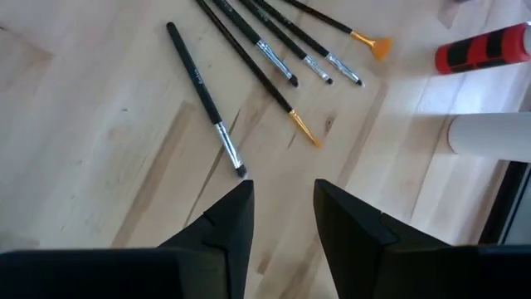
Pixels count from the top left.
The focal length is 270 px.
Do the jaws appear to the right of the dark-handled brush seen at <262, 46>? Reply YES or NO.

YES

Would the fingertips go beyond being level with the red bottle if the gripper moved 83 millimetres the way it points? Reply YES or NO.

NO

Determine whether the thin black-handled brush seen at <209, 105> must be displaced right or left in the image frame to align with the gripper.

right

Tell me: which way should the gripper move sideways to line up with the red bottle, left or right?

right

